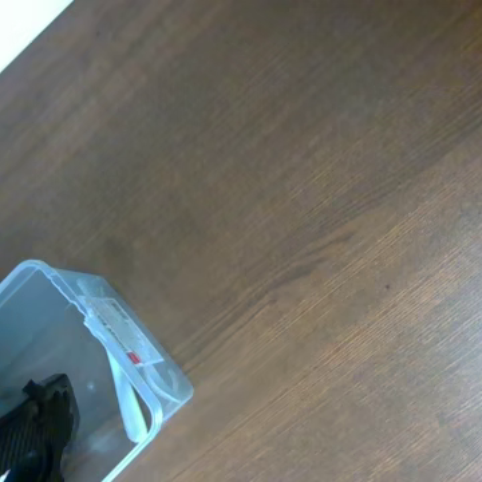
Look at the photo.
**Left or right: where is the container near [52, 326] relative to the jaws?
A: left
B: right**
A: left

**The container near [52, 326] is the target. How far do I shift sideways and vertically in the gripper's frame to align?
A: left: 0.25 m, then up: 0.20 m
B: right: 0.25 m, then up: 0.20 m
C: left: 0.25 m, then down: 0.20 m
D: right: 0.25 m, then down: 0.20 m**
C: left: 0.25 m, then down: 0.20 m

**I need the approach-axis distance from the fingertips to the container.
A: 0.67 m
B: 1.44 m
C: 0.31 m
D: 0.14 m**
C: 0.31 m

